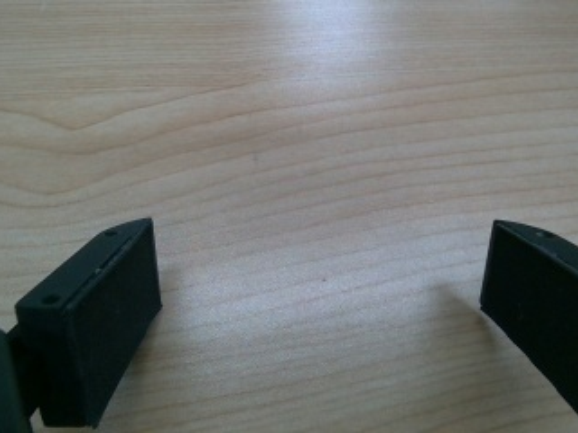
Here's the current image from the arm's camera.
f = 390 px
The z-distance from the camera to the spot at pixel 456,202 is 12.0 centimeters.
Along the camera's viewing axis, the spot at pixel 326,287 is 10.5 centimeters out.
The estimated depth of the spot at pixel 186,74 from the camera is 14.0 centimeters.
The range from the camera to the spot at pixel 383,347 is 9.8 centimeters.
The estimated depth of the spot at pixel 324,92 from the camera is 13.9 centimeters.
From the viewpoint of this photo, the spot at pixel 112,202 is 11.4 centimeters away.
